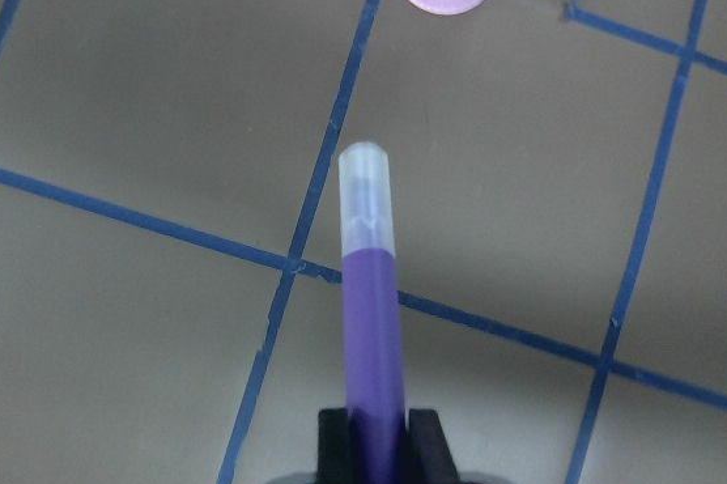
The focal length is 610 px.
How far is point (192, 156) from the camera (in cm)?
42.5
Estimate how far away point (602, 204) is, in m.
0.446
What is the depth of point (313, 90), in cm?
43.3
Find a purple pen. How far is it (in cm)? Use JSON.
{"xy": [373, 345], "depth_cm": 15.6}
